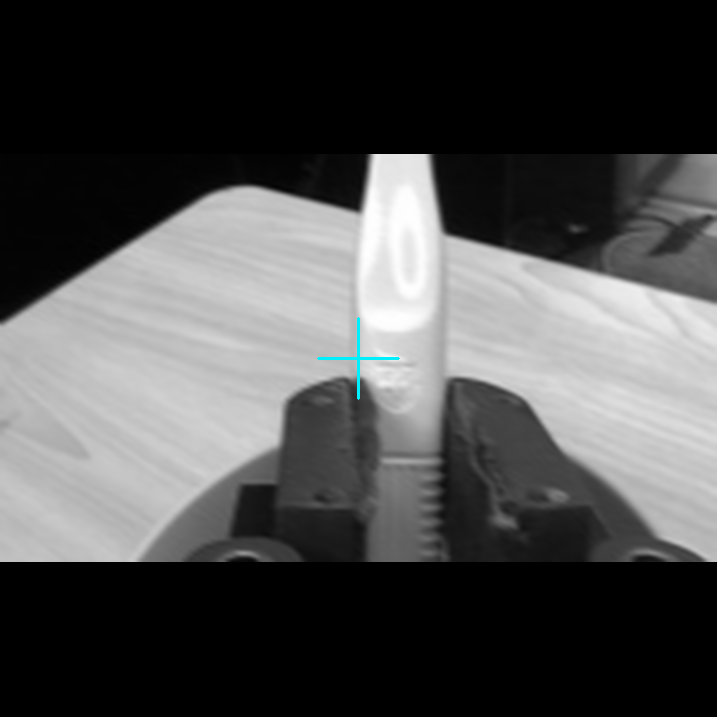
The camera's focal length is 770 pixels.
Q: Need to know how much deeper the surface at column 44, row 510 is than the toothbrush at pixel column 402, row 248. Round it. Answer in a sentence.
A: Taking the toothbrush at pixel column 402, row 248 as the reference, the surface at column 44, row 510 is farther away by 7 inches.
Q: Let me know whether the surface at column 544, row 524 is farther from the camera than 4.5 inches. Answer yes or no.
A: No.
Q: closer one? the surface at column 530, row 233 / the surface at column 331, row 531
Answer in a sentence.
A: From the camera's viewpoint, the closer of the surface at column 530, row 233 and the surface at column 331, row 531 is the surface at column 331, row 531.
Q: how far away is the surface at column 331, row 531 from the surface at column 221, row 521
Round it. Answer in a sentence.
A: Measured in 3D, the distance from the surface at column 221, row 521 to the surface at column 331, row 531 is 3 inches.
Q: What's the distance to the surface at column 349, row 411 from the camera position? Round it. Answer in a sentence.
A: Relative to the camera, the surface at column 349, row 411 sits at a depth of 4 inches.
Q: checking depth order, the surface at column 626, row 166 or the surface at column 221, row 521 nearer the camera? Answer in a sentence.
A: Of the surface at column 626, row 166 and the surface at column 221, row 521, the lower depth value goes to the surface at column 221, row 521.
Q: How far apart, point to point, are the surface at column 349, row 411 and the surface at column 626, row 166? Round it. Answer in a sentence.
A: A straight line from the surface at column 349, row 411 to the surface at column 626, row 166 would be 58 inches long.
